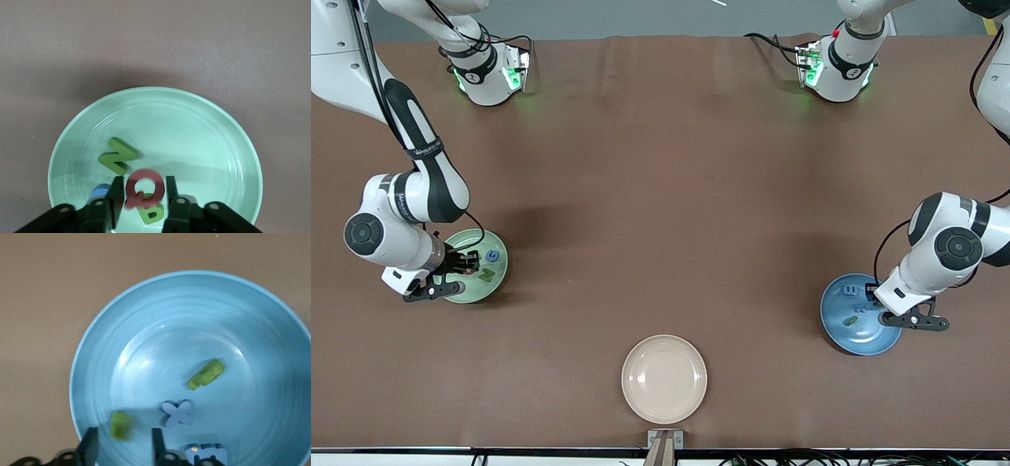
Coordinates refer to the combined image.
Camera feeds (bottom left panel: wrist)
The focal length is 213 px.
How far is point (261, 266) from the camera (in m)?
0.176
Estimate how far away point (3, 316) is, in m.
0.215
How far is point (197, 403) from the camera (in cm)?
19.1
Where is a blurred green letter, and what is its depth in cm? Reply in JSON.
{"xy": [120, 426], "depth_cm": 19.4}
